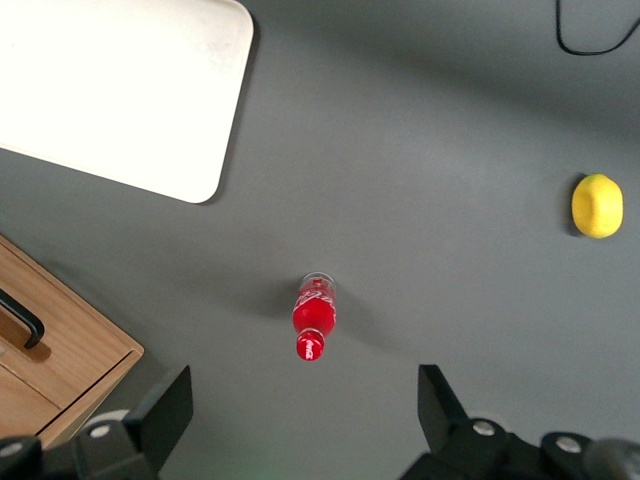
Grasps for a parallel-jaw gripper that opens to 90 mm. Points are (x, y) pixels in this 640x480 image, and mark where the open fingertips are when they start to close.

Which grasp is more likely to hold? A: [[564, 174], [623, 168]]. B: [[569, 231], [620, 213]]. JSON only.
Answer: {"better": "B", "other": "slips"}

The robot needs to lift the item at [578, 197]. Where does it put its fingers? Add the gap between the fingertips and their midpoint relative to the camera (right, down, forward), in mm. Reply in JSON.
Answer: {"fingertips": [[588, 238], [602, 172]], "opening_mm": 90, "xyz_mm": [369, -47, 521]}

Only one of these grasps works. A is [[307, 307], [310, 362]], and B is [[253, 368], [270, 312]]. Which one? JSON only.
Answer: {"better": "A", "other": "misses"}

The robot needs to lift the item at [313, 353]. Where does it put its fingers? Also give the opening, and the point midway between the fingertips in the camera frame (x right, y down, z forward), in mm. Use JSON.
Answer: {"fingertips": [[289, 332], [333, 337]], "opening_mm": 49, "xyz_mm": [-14, 103, 418]}

